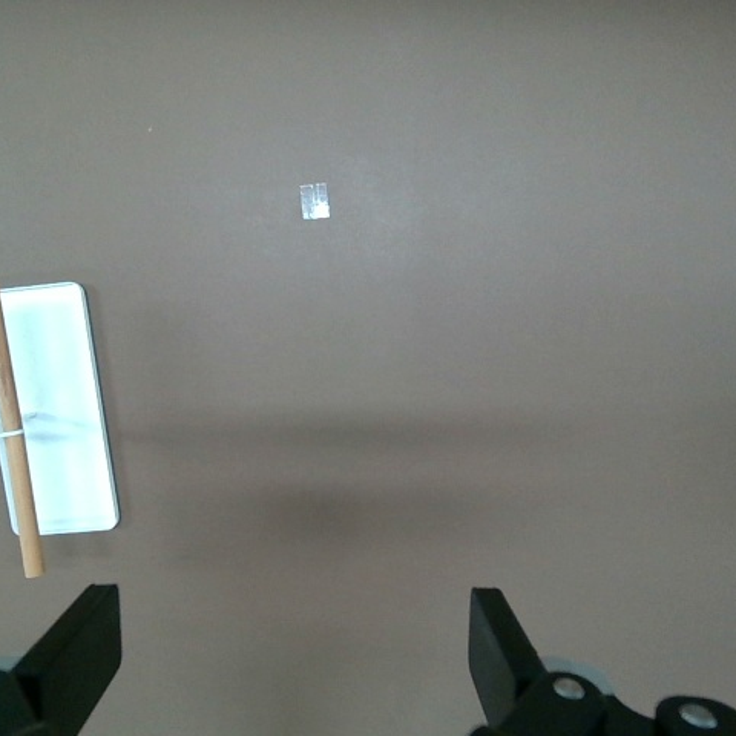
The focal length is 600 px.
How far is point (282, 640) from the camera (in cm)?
58.6
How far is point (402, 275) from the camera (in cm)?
53.3
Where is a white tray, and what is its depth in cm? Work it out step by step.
Location: (48, 328)
Opposite edges: (41, 286), (80, 531)
Span in pixels = √((80 - 41)² + (531 - 286)²) = 248 px
True span ≈ 23.6 cm
Distance = focal length · true span / span in pixels = 600 · 23.6 / 248 = 57.1 cm
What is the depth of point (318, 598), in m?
0.58
